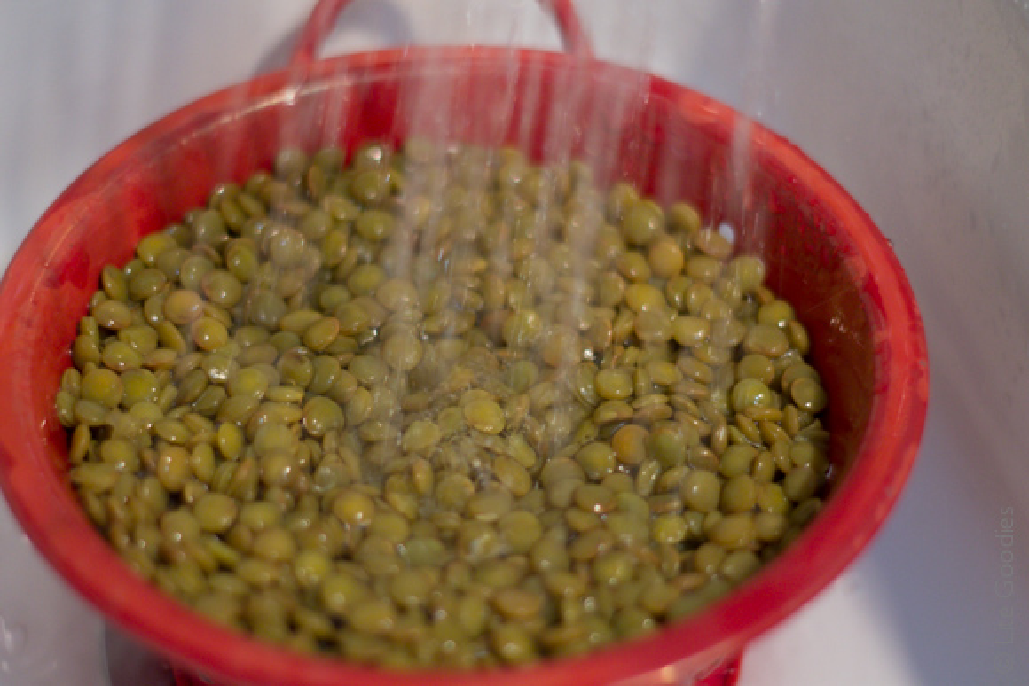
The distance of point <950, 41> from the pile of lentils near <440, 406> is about 12.5 centimeters.
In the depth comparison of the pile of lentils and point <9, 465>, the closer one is point <9, 465>.
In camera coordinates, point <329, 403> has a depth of 24.8 centimeters.
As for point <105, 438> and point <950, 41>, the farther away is point <950, 41>.
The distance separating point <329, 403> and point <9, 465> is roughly 5.3 centimeters.
